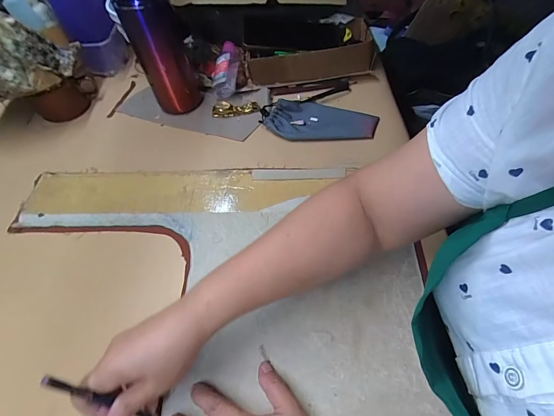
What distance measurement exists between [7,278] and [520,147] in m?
0.547

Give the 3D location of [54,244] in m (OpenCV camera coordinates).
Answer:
(-0.283, 0.047, 0.448)

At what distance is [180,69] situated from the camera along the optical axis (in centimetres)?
53.9

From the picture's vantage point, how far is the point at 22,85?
503 millimetres

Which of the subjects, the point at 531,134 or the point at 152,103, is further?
the point at 152,103

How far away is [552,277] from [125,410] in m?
0.314

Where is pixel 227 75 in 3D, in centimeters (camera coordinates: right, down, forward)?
(-8.0, -22.2, 55.7)

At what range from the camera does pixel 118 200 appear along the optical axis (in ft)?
1.554

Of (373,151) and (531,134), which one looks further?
(373,151)

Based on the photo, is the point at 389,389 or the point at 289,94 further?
the point at 289,94

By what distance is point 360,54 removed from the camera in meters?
0.547

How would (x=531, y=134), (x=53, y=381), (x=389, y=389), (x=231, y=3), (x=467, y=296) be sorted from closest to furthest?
(x=531, y=134)
(x=467, y=296)
(x=53, y=381)
(x=389, y=389)
(x=231, y=3)

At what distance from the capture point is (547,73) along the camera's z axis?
155mm

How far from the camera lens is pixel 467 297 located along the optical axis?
21.4 centimetres

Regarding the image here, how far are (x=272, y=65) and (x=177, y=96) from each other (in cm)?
16.7

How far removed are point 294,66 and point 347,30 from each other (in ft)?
0.410

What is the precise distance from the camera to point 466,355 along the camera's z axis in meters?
0.228

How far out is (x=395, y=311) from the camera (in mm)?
352

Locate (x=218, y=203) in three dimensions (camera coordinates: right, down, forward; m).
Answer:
(-0.079, -0.007, 0.462)

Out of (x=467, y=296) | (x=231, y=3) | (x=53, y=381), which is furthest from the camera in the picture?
(x=231, y=3)

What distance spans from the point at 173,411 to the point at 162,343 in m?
0.104

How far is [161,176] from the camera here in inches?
19.43

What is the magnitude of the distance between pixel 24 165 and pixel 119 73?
23.2 cm
